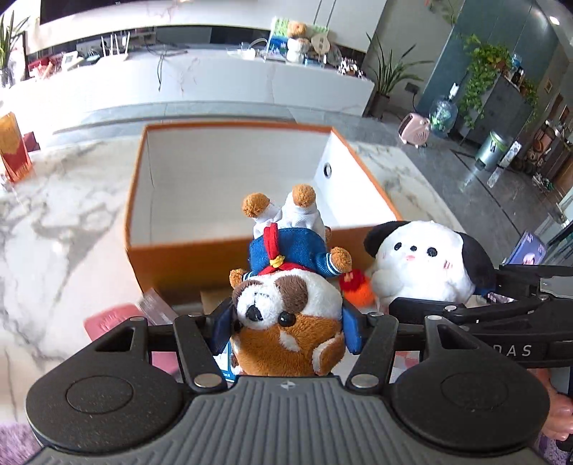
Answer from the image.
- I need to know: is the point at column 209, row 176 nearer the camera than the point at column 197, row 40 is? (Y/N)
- Y.
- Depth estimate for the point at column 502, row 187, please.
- Approx. 2.04 meters.
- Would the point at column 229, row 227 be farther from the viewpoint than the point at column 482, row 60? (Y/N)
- N.
